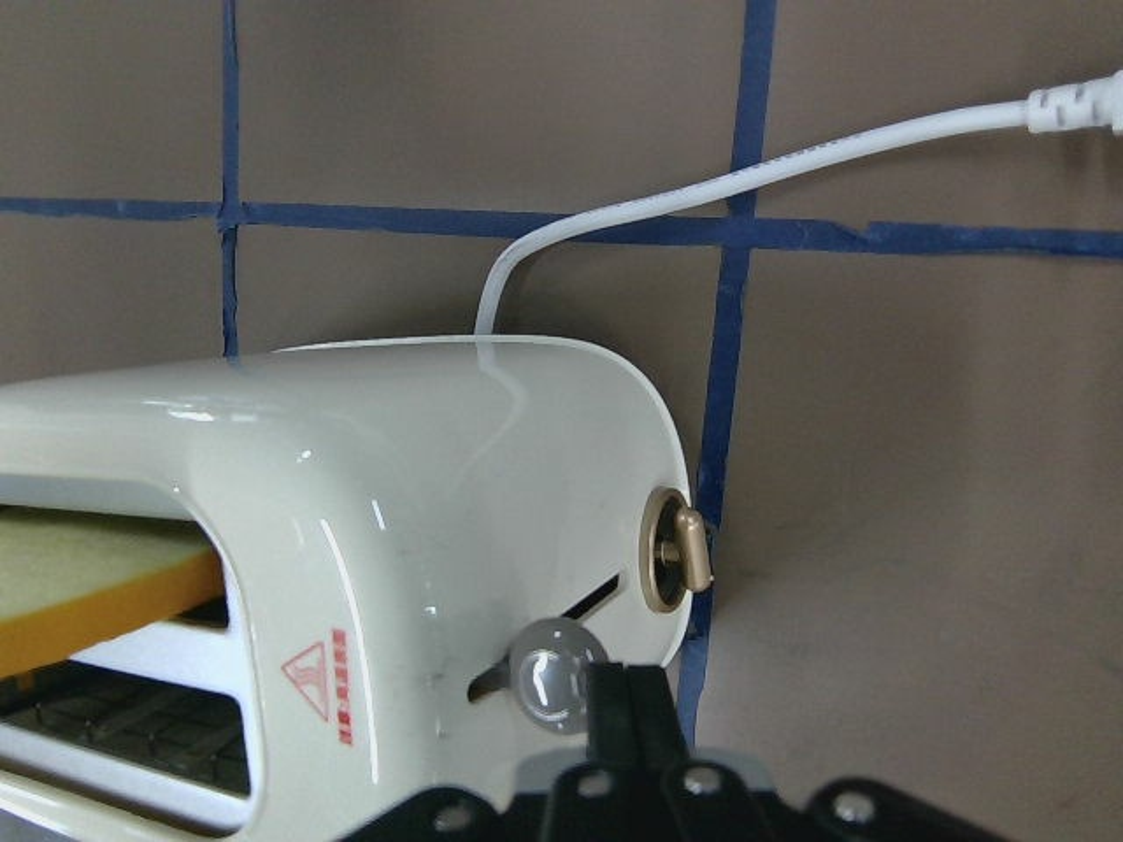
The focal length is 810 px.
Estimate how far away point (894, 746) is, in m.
0.276
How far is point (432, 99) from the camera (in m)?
0.324
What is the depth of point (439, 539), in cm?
16.8
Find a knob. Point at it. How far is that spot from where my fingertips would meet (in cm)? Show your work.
Where the fingertips would meet: at (626, 720), depth ≈ 16.0 cm
Knob: at (558, 676), depth ≈ 16.4 cm
Ahead = object depth - fingertip depth = 16.4 - 16.0 = 0.4 cm
Right of the fingertips ≈ -1.3 cm
Down from the fingertips ≈ -0.7 cm
Straight-line distance = √(ahead² + right² + down²) = √(0.4² + (-1.3)² + (-0.7)²) = 1.5 cm
